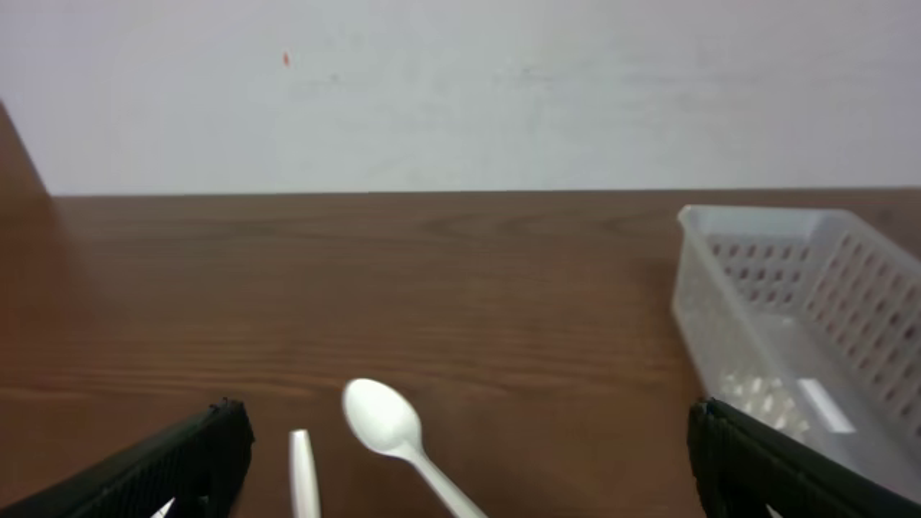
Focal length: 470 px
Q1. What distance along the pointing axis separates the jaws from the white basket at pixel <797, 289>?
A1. 246 mm

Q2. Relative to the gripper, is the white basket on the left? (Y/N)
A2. N

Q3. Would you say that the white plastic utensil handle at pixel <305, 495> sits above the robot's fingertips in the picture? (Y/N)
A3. N

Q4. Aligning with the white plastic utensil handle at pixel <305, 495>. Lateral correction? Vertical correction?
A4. 87 mm to the left / 156 mm down

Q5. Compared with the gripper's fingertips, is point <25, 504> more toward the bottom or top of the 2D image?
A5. bottom

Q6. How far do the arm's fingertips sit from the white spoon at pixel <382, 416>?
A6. 217 mm

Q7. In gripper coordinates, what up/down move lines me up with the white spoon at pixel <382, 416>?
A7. 147 mm down

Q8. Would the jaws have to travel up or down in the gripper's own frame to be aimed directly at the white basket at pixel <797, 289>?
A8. down

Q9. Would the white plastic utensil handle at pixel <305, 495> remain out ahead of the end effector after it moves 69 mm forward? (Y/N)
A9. Y

